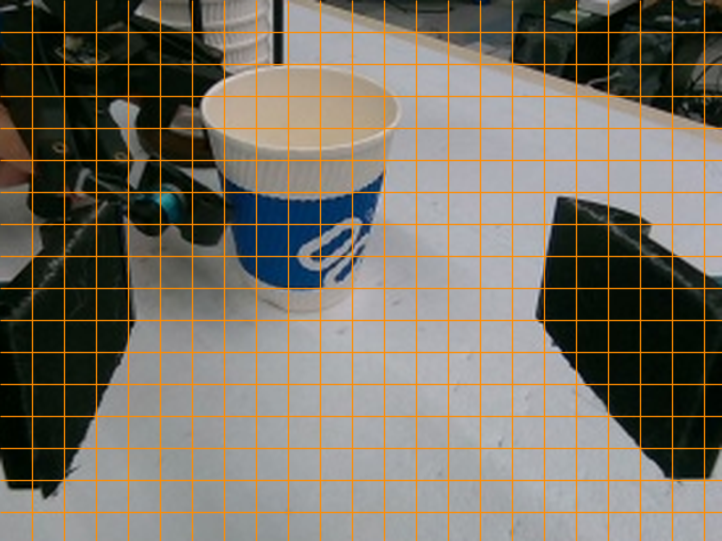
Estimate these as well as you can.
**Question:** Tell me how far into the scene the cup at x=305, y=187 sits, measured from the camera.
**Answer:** The cup at x=305, y=187 sits about 21.1 cm away.

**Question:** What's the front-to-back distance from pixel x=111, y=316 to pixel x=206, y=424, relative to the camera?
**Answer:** Close to 12.1 cm.

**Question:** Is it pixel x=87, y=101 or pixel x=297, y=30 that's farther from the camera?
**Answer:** I think pixel x=297, y=30.

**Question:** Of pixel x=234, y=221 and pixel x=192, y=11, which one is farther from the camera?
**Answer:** That would be pixel x=192, y=11.

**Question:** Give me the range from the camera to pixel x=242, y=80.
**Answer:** Close to 24.0 cm.

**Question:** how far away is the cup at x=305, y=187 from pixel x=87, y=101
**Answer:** roughly 9.9 cm

